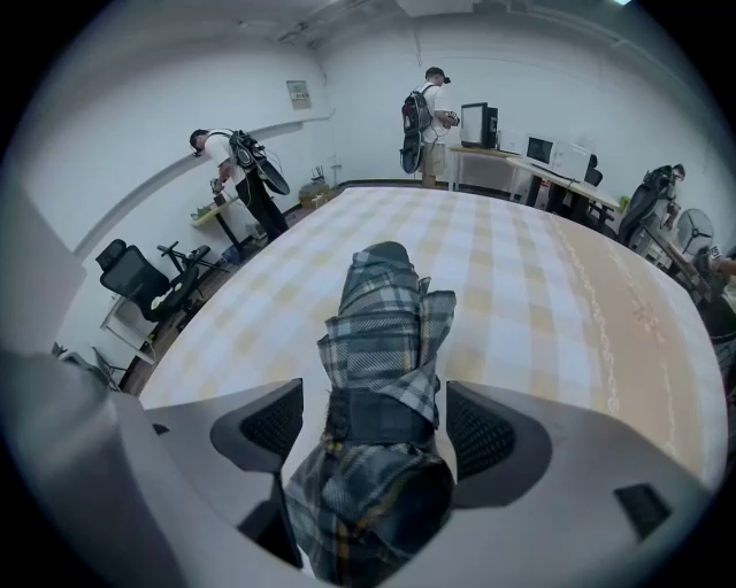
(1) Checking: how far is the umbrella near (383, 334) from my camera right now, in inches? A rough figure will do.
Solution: ~4 in.
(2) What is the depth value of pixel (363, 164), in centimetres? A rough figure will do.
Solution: ~272 cm.
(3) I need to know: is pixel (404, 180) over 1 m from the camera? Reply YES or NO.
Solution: YES.
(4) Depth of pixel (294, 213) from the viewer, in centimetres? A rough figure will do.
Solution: ~268 cm.
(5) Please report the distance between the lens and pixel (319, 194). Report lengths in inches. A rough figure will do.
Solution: ~106 in.
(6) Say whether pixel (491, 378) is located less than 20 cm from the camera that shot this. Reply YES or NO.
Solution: YES.
